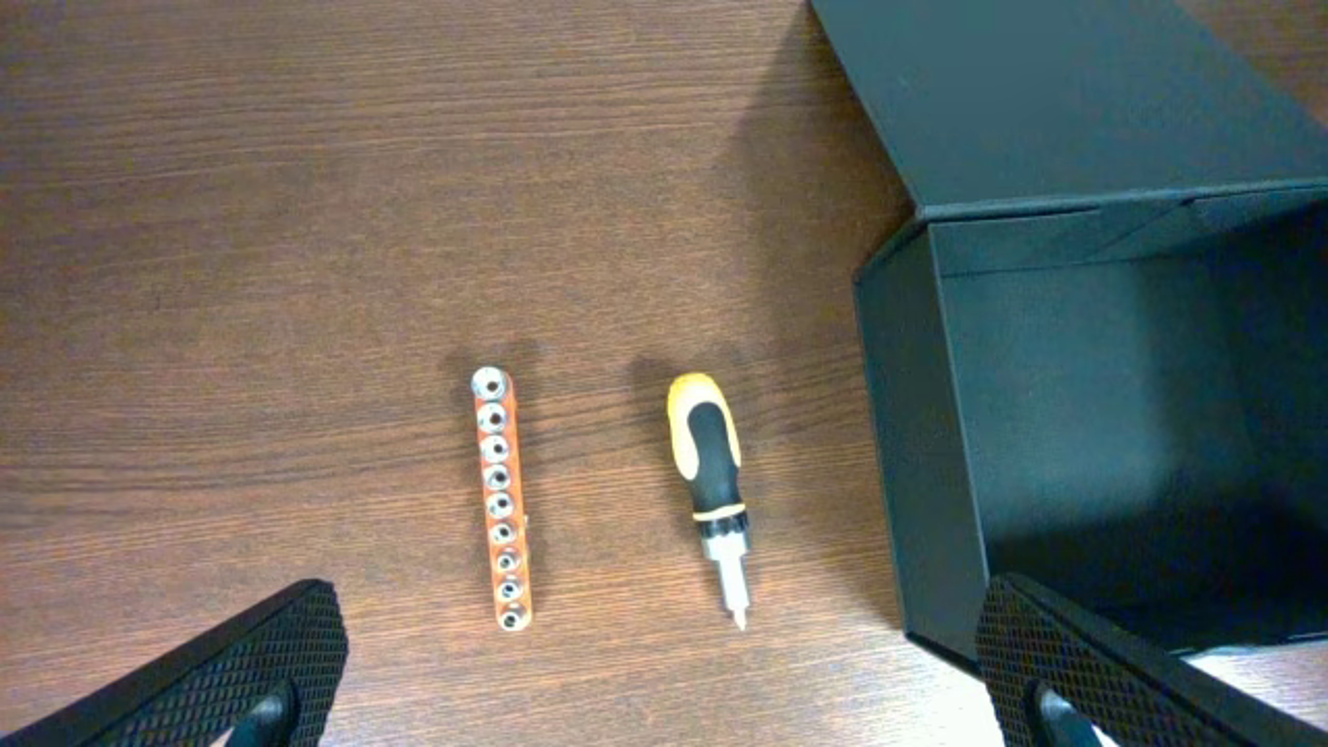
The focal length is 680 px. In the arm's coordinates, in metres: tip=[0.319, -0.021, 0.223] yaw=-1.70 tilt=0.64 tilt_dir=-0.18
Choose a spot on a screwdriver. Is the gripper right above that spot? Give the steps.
Screwdriver: at (708, 457)
Going straight down, the gripper lands at: (643, 534)
Offset right in the image ≈ 0.029 m
Offset up in the image ≈ 0.035 m
Image right, in the arm's axes = (cos(yaw), sin(yaw)) = (cos(-1.70), sin(-1.70)) = (-0.129, -0.992)
Image up, in the arm's axes = (-sin(yaw), cos(yaw)) = (0.992, -0.129)
Move = offset right * image right + offset up * image up = 0.029 * (-0.129, -0.992) + 0.035 * (0.992, -0.129) = (0.031, -0.033) m
Goal = tip + move = (0.319, -0.021) + (0.031, -0.033) = (0.350, -0.054) m
Distance to move = sqrt(0.031^2 + (-0.033)^2) = 0.045 m
Lined up (within 0.02 m)? 0.045 >= 0.02, so no
